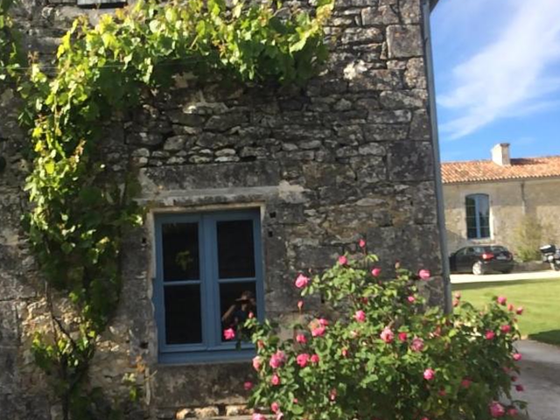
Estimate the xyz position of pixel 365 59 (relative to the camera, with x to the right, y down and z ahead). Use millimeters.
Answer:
(614, -1092, 4934)

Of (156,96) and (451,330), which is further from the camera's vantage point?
(156,96)

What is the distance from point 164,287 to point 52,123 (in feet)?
4.49

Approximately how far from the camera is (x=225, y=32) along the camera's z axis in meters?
4.61

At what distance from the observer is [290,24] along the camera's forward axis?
15.3 feet

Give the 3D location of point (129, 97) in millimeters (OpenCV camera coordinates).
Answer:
(-1040, -772, 4567)

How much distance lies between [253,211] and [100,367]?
1532mm

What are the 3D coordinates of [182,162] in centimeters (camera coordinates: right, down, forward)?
(-69, -34, 471)

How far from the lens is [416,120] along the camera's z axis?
488 centimetres

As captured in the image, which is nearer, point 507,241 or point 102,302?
point 102,302

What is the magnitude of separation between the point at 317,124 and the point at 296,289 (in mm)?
1187

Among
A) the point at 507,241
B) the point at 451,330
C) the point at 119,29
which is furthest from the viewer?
the point at 507,241

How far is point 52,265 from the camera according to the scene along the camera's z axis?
14.6 ft

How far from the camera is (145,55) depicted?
14.8 feet

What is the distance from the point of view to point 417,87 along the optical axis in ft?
16.1

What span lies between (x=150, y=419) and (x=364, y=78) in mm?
2841

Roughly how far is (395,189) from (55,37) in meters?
2.70

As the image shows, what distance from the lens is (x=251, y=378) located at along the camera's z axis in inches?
177

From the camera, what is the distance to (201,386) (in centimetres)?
447

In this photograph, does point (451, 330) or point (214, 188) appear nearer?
point (451, 330)

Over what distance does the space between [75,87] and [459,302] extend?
9.45ft

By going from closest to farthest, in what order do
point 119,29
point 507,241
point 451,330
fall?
point 451,330, point 119,29, point 507,241

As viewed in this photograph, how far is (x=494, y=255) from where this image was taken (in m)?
22.7
